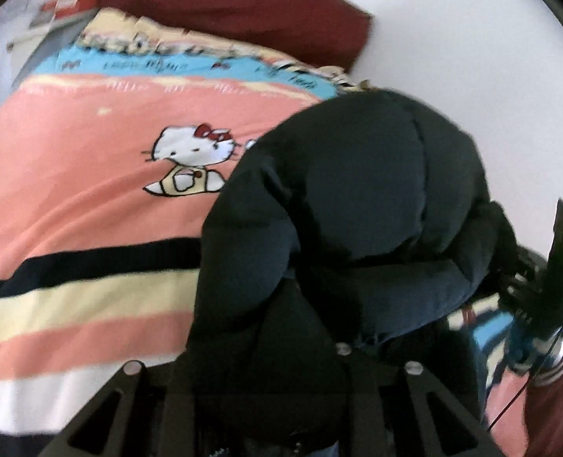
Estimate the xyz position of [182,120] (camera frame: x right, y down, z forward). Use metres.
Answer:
(-0.184, -0.206, 0.393)

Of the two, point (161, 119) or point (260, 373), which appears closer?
point (260, 373)

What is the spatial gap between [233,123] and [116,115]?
239 mm

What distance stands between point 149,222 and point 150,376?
0.738ft

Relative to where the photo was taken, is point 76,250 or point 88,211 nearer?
point 76,250

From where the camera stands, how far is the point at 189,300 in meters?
0.222

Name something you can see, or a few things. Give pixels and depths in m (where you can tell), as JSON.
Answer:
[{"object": "pink cartoon-cat blanket", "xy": [81, 197], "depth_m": 0.213}, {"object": "black puffer jacket", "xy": [355, 197]}]

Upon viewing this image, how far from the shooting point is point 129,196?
9.74 inches

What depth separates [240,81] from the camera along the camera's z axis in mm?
614

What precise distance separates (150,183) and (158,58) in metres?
0.613

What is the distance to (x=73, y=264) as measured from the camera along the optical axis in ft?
0.555

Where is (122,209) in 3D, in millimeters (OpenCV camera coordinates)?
(-184, -25, 235)

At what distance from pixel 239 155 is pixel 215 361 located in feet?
1.233

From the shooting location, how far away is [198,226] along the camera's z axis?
11.01 inches

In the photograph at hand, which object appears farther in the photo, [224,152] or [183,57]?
[183,57]

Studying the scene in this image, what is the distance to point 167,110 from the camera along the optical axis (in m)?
0.397

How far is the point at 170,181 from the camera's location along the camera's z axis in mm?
293

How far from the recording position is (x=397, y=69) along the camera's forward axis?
39.02 inches
